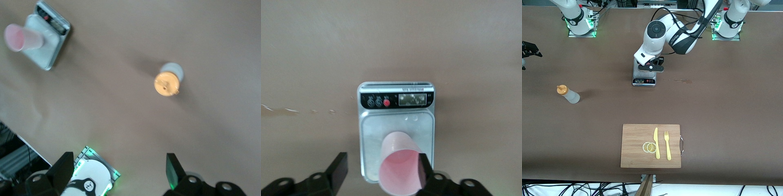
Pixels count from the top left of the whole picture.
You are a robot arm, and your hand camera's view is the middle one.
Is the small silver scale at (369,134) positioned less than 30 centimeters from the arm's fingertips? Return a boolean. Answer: true
